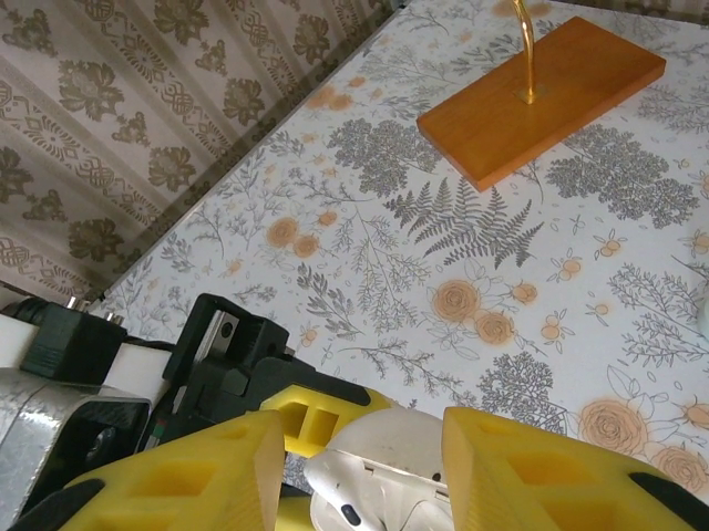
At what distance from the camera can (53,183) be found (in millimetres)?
518

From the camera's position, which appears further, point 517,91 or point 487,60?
point 487,60

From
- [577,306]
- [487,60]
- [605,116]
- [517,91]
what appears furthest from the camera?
[487,60]

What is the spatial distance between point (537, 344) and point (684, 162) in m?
0.208

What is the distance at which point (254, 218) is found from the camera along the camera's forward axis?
0.523 meters

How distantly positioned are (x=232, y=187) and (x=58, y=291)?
0.282 meters

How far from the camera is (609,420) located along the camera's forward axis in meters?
0.296

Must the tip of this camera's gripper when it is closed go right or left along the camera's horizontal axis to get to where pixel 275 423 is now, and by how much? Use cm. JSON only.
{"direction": "left", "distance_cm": 1.8}

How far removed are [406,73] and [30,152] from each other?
0.456m

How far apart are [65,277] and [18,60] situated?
10.71 inches

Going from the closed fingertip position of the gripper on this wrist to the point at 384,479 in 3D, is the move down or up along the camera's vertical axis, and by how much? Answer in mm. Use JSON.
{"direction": "down", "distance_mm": 20}

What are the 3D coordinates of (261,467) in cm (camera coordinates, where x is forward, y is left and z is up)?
(7.6, 1.7, -3.6)

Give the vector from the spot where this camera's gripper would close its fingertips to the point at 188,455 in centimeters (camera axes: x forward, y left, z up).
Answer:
(-2.2, 2.9, 0.4)

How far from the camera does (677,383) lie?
29.4 centimetres

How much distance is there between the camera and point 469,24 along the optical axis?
0.558 meters

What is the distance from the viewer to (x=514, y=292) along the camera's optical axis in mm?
365

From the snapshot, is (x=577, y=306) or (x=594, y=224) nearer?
(x=577, y=306)

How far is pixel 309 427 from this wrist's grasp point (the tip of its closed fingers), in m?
0.056

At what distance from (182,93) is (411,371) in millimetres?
465

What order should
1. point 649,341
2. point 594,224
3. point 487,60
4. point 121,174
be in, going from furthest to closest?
point 121,174 > point 487,60 > point 594,224 > point 649,341

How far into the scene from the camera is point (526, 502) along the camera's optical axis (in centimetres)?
5.7

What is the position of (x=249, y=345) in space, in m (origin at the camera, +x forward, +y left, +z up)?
(0.178, 0.044, -0.033)

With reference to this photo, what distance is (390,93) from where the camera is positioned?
0.547 meters

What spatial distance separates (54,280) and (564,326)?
61.7 cm

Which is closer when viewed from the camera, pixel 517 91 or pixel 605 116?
pixel 605 116

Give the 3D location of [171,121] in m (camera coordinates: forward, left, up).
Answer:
(0.574, 0.249, 0.192)

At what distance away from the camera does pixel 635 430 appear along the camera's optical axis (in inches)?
11.38
